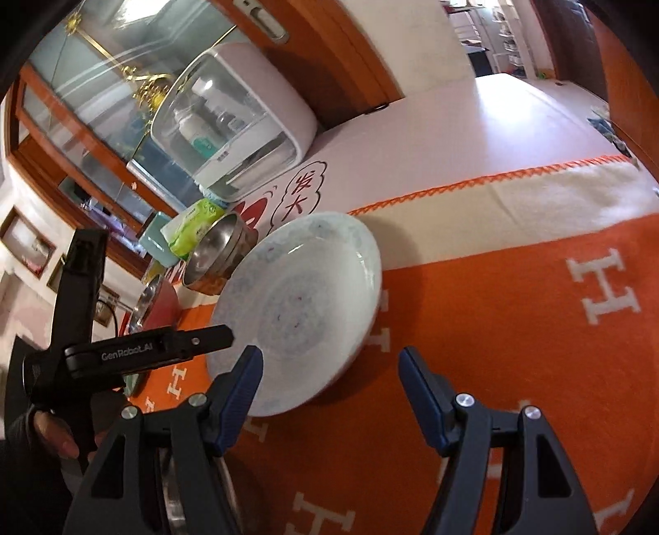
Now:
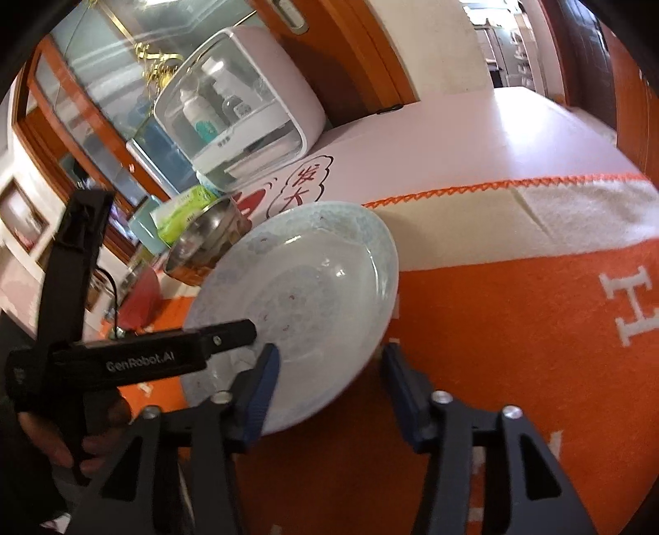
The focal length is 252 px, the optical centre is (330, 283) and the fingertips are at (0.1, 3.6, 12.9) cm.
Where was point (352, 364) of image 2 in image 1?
[348, 352]
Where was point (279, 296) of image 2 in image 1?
[289, 298]
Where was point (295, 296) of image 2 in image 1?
[303, 297]
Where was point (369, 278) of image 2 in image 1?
[360, 278]
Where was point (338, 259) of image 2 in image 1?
[336, 263]
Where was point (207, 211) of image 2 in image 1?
[216, 225]
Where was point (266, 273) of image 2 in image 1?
[276, 279]
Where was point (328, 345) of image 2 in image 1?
[331, 337]
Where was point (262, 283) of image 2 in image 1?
[273, 288]
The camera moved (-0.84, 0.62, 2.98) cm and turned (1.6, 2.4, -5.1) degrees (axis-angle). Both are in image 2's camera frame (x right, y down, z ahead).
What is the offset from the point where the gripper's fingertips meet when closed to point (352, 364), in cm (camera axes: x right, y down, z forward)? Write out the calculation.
In image 1: (348, 352)
Lens distortion: small
Without the rotation = (348, 352) rotated by (-1.6, -2.4, 5.1) degrees = (331, 360)
Shift in x = 331 − 352 = -21 px
Pixels from centre = 331 − 330 = 1 px
Depth = (focal length × move right − pixels from centre × move ahead) ÷ shift = (252 × (-0.84) − 1 × 2.98) ÷ (-21) = (-211.68 − 2.98) ÷ (-21) = -214.66 ÷ (-21) = 10.2 cm
Right of the camera = (x − centre x) × depth ÷ focal length = (352 − 330) × 10.2 ÷ 252 = 0.9 cm
Down from the camera = (y − centre y) × depth ÷ focal length = (364 − 283) × 10.2 ÷ 252 = 3.3 cm
Offset = (right, down, depth) − fingertips = (0.9, 3.3, 10.2) − (0.1, 3.6, 12.9) = (0.8, -0.3, -2.7) cm
Between the fingers? maybe
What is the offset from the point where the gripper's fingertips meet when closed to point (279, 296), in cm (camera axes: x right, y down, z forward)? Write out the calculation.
In image 1: (289, 298)
Lens distortion: small
Without the rotation = (289, 298) rotated by (-1.6, -2.4, 5.1) degrees = (277, 301)
Shift in y = 301 − 296 = 5 px, too small to triangulate
Depth ≈ 18.5 cm
Right of the camera = (x − centre x) × depth ÷ focal length = (279 − 330) × 18.5 ÷ 252 = -3.7 cm
Down from the camera = (y − centre y) × depth ÷ focal length = (296 − 283) × 18.5 ÷ 252 = 1.0 cm
Offset = (right, down, depth) − fingertips = (-3.7, 1.0, 18.5) − (0.1, 3.6, 12.9) = (-3.8, -2.6, 5.6) cm
Between the fingers? no
